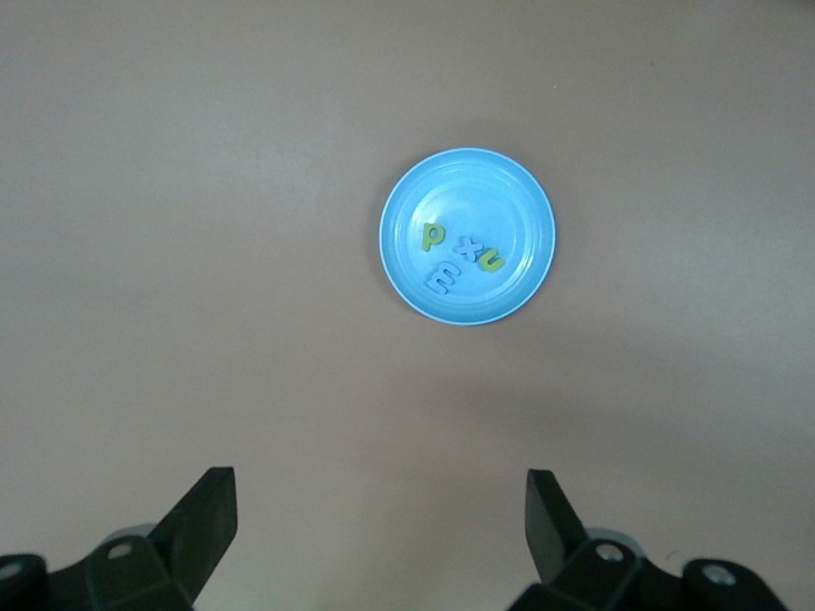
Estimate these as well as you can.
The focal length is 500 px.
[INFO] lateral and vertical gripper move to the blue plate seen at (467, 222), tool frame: right 75 mm / up 129 mm
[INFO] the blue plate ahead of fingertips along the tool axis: 423 mm
